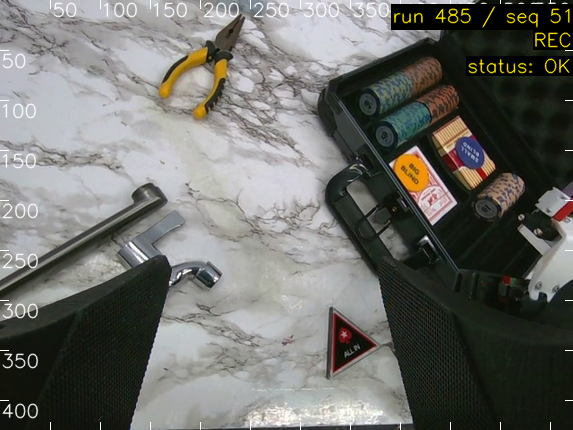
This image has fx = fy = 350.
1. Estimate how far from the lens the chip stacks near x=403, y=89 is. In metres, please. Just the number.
0.440
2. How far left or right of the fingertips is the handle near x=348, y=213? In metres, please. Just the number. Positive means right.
0.073
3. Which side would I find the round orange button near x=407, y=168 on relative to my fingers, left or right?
right
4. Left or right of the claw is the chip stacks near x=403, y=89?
right
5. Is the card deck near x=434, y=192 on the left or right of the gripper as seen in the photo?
right
